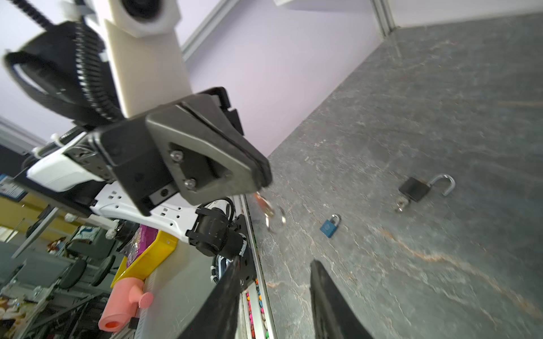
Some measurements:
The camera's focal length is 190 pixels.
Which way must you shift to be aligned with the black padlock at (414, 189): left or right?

From what I can see, right.

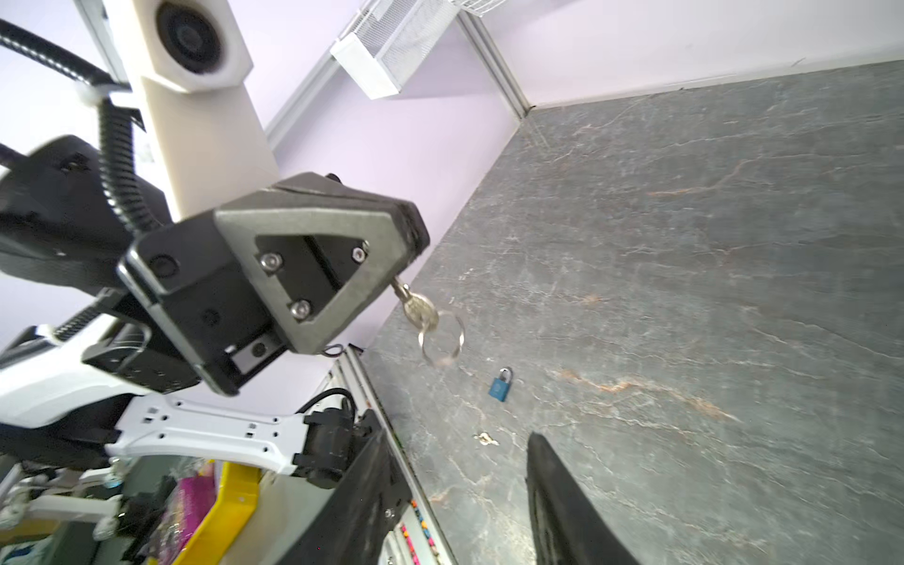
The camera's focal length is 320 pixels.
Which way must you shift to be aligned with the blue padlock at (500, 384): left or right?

From what I can see, right.

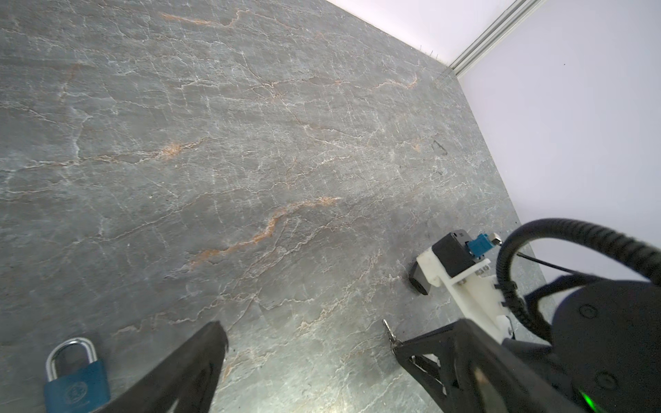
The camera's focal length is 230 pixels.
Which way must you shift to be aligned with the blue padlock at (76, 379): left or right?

From what I can see, left.

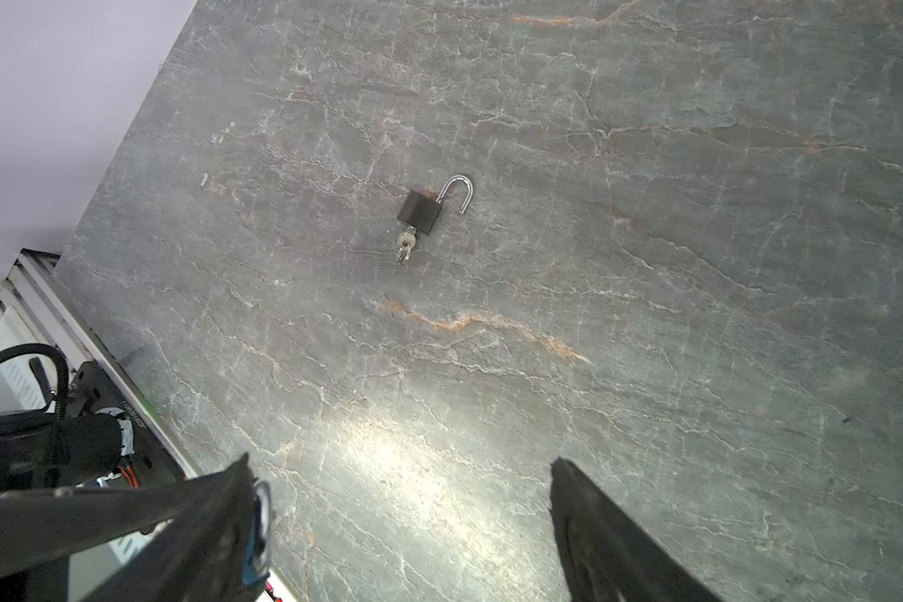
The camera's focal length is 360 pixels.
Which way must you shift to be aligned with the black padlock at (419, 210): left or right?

From what I can see, right.

